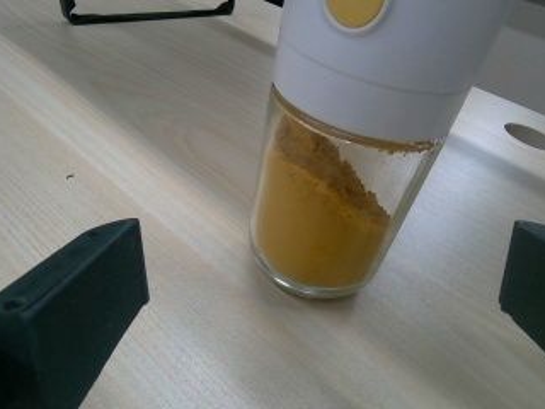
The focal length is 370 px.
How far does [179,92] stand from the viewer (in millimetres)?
253

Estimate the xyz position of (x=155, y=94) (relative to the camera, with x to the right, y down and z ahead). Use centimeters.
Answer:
(-7.6, -7.2, 24.5)

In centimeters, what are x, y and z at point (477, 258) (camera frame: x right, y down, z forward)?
(10.2, 2.7, 17.9)

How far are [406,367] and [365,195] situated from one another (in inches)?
2.67

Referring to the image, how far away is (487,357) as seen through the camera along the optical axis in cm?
13.7

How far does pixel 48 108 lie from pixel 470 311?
23.8 centimetres

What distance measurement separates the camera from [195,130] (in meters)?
0.221

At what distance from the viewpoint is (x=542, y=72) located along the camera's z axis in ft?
3.927

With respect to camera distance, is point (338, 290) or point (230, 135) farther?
point (230, 135)

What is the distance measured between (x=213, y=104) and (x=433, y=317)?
0.184 meters

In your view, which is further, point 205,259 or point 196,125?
point 196,125

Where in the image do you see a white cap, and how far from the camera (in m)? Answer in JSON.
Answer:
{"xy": [392, 51], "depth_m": 0.078}

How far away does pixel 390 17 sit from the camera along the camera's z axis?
0.242 ft

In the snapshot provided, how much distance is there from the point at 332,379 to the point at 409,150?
0.256 feet

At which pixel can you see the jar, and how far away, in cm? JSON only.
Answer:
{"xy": [329, 217], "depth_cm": 11.3}

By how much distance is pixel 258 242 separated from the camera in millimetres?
140

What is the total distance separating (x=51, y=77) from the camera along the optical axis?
0.237 m

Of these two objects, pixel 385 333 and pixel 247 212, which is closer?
pixel 385 333

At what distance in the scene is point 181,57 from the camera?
0.982 feet
